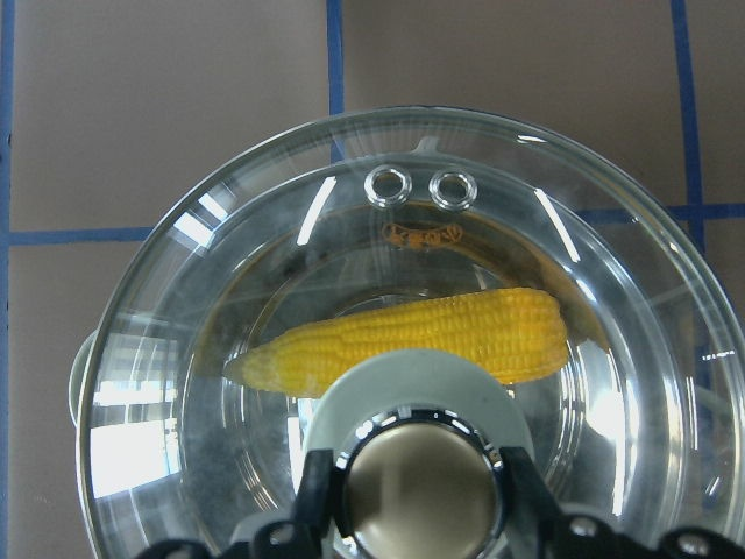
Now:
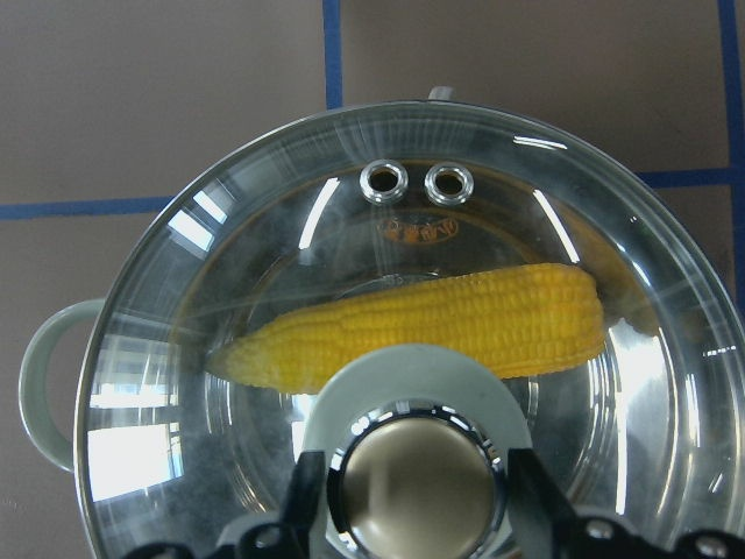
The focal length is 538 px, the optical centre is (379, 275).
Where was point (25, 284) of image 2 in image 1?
[60, 301]
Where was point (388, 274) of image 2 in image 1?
[382, 294]
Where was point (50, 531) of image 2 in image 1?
[76, 525]
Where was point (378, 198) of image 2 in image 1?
moved
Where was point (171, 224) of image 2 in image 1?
moved
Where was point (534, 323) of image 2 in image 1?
[506, 339]
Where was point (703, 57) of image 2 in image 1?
[664, 107]
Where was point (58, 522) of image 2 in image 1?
hidden
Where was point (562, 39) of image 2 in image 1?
[539, 90]
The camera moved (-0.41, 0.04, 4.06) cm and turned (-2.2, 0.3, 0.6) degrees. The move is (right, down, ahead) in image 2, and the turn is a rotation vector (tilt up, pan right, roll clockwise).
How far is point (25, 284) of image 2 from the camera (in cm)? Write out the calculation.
In image 1: (60, 301)
Lens distortion: small
With the camera's turn undone = (60, 301) rotated by (2.2, -0.3, -0.6) degrees = (57, 284)
Disparity in x = 57 - 25 = 32 px
Pixels from centre = 57 - 379 = -322 px
Depth = (focal length * move right - pixels from centre * move ahead) / disparity = (538 * (-0.41) - (-322) * 4.06) / 32 = (-220.58 - (-1307.32)) / 32 = 1086.74 / 32 = 34.0 cm
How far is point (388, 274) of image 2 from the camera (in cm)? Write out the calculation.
In image 1: (382, 294)
Lens distortion: small
With the camera's turn undone = (382, 294) rotated by (2.2, -0.3, -0.6) degrees = (379, 273)
Disparity in x = 379 - 388 = -9 px, too small to triangulate
Depth: about 26.8 cm
